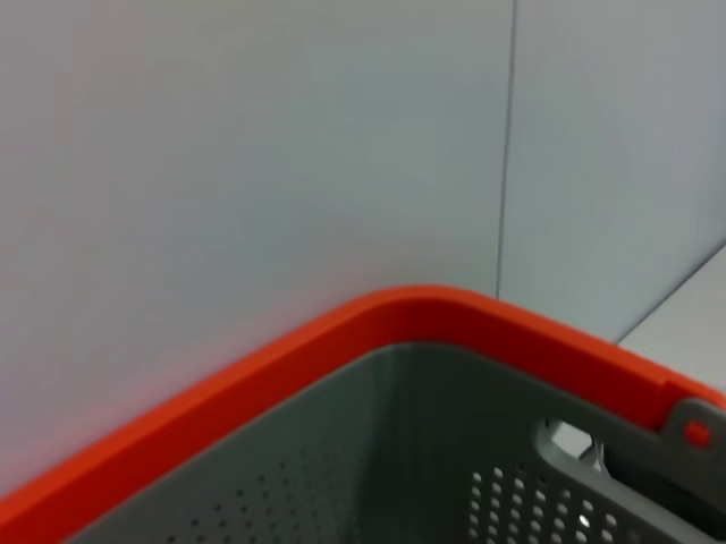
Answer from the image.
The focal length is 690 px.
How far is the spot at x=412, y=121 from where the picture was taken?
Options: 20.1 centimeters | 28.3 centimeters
28.3 centimeters
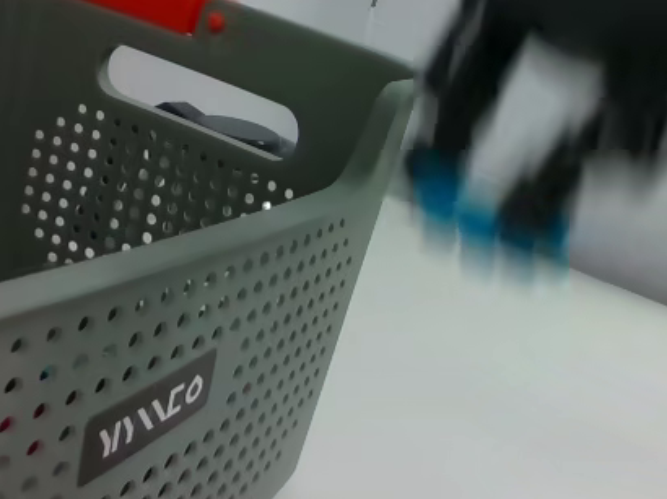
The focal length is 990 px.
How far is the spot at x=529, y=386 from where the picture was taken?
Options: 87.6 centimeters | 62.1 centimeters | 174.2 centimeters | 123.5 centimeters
62.1 centimeters
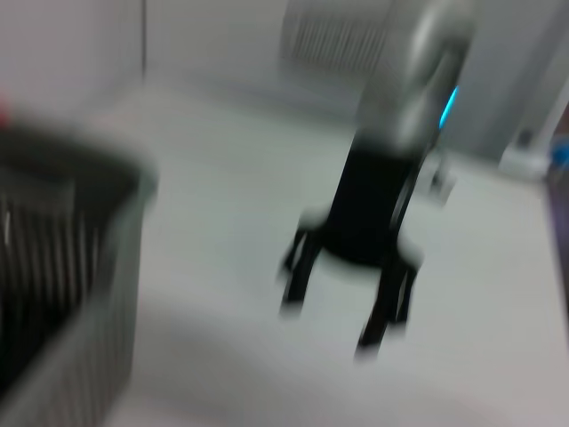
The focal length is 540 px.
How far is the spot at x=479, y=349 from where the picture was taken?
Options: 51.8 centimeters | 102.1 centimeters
51.8 centimeters
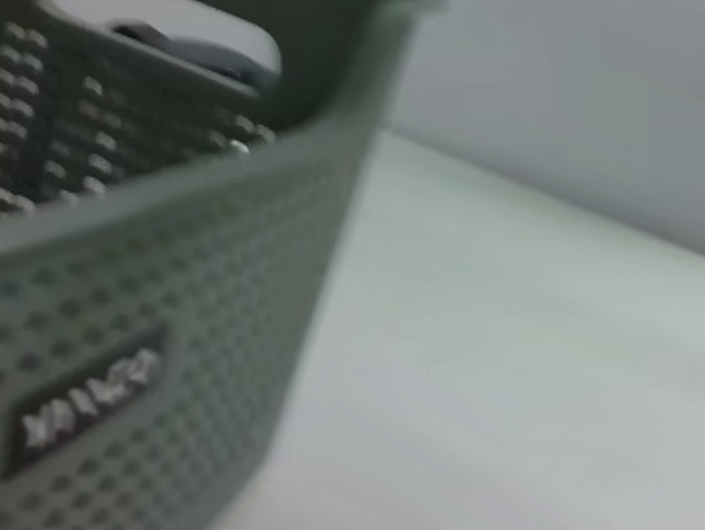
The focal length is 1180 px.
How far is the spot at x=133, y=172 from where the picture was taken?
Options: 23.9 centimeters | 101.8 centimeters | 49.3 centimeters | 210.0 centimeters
49.3 centimeters
